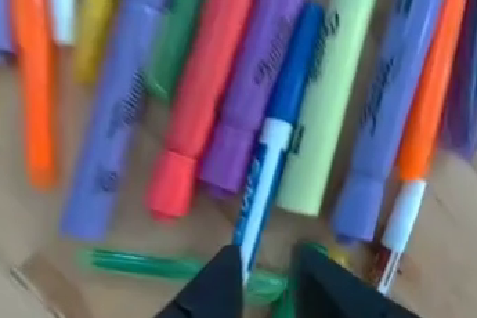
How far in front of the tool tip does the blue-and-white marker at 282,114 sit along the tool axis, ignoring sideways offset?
approx. 2.9 in
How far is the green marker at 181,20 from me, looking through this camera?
approx. 6.7 in
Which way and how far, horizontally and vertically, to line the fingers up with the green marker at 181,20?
left by 1.1 in; up by 2.2 in
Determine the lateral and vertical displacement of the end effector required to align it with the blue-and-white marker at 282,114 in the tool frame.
right by 0.4 in; up by 0.8 in
